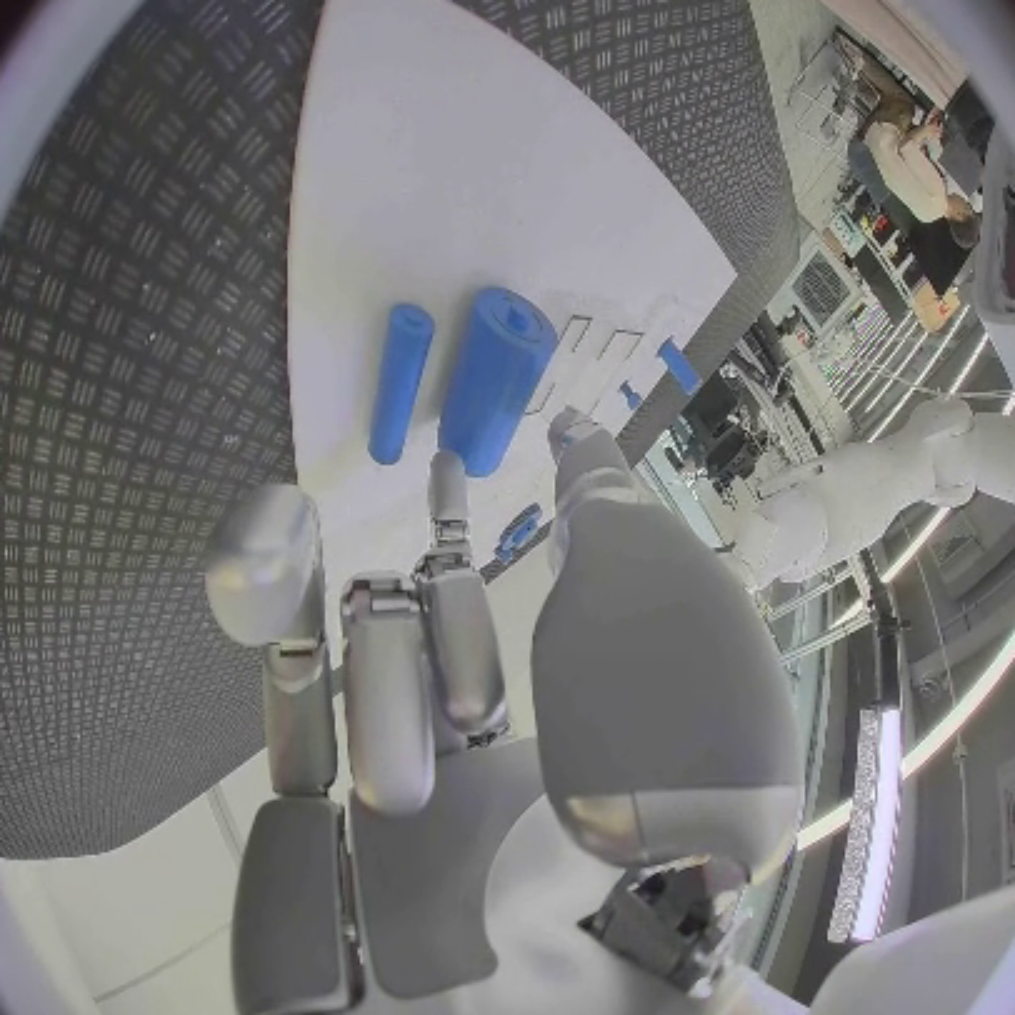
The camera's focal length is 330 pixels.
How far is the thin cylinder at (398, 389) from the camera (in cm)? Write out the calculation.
Real size ≈ 4.9 cm
Endpoints: (386, 464), (413, 307)
Apparent size = √((413 - 386)² + (464 - 307)²) = 159 px
Depth = focal length × real size / apparent size = 330 × 4.9 / 159 = 10.2 cm
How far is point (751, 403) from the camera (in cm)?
140.5
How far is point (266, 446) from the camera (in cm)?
9.4
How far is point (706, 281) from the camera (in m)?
0.227
